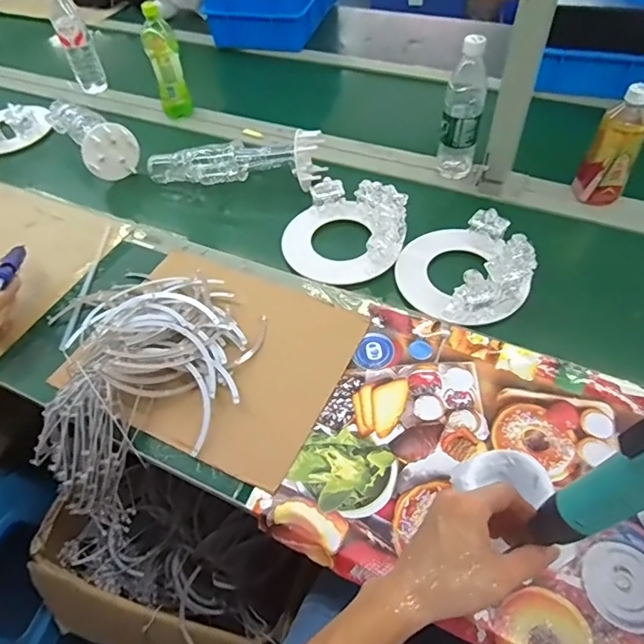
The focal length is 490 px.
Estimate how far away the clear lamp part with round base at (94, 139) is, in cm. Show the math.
Edges: (46, 119), (138, 165)
True size ≈ 20.9 cm
Apparent size = √((138 - 46)² + (165 - 119)²) = 103 px
Depth = focal length · true size / apparent size = 490 · 20.9 / 103 = 99.4 cm
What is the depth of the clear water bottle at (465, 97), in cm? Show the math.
Edges: (477, 33), (448, 178)
True size ≈ 25.3 cm
Apparent size = √((477 - 448)² + (178 - 33)²) = 148 px
Depth = focal length · true size / apparent size = 490 · 25.3 / 148 = 83.8 cm
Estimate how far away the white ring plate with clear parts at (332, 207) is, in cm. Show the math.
Edges: (282, 234), (406, 234)
True size ≈ 19.7 cm
Apparent size = 406 - 282 = 124 px
Depth = focal length · true size / apparent size = 490 · 19.7 / 124 = 77.8 cm
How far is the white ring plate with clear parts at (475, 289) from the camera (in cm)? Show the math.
Edges: (394, 266), (537, 265)
True size ≈ 20.9 cm
Apparent size = √((537 - 394)² + (266 - 265)²) = 143 px
Depth = focal length · true size / apparent size = 490 · 20.9 / 143 = 71.6 cm
